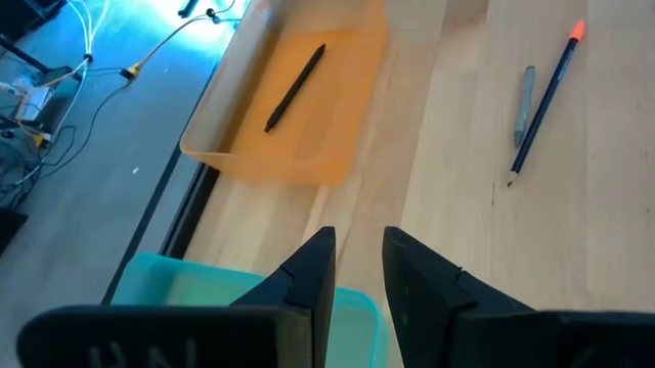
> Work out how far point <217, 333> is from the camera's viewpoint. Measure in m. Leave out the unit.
0.035
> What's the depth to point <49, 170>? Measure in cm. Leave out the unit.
242.2
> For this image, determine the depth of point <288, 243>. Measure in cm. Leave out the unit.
34.3
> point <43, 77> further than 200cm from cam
yes
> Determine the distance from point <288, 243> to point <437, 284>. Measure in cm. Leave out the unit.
28.5
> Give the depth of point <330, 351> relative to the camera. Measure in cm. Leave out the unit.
28.1
